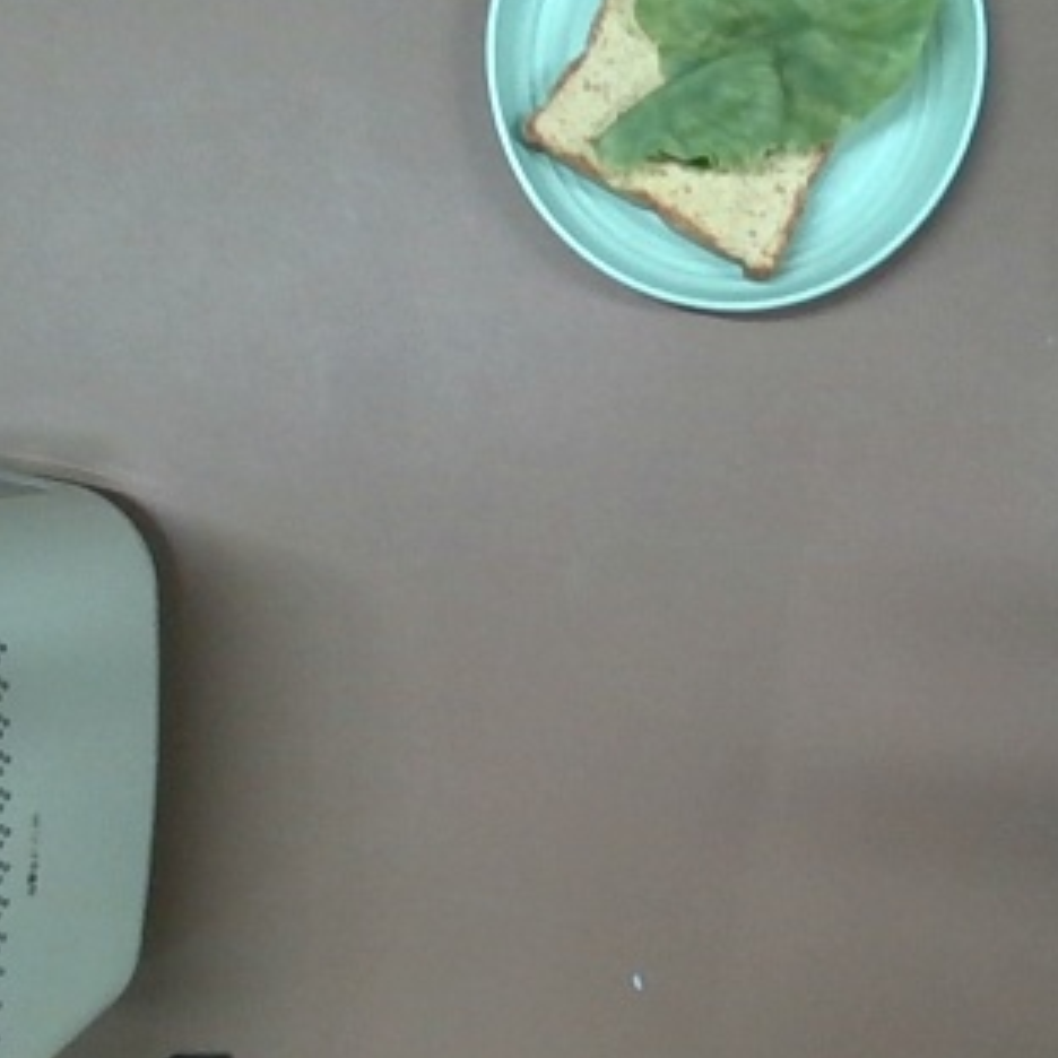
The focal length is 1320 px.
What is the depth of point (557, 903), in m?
0.601
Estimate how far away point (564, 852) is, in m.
0.597
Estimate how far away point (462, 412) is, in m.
0.568
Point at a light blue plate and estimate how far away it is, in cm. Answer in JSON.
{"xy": [896, 161], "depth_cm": 53.8}
